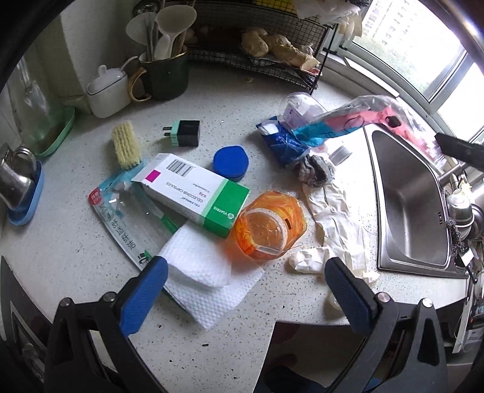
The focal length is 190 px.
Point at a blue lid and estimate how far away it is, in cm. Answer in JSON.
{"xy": [230, 162], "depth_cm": 20.7}
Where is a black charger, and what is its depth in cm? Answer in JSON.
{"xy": [184, 133], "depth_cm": 20.8}
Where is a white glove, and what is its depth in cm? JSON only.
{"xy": [336, 218], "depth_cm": 21.1}
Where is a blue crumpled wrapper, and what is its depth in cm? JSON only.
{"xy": [284, 142], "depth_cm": 23.1}
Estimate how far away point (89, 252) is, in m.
0.15
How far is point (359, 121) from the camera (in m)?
0.16
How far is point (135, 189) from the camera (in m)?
0.18
